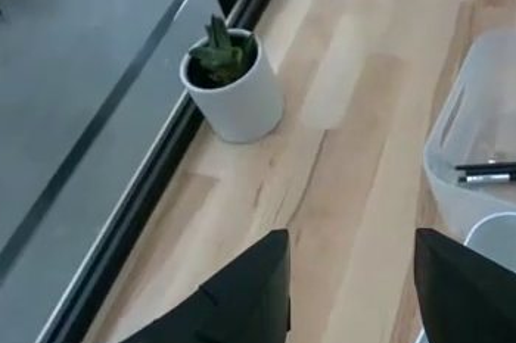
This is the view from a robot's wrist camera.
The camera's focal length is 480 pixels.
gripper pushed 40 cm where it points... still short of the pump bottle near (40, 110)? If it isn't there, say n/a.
n/a
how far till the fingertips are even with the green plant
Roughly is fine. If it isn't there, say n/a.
30 cm
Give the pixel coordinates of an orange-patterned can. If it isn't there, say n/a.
n/a
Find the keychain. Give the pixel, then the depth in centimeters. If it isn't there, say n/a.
n/a
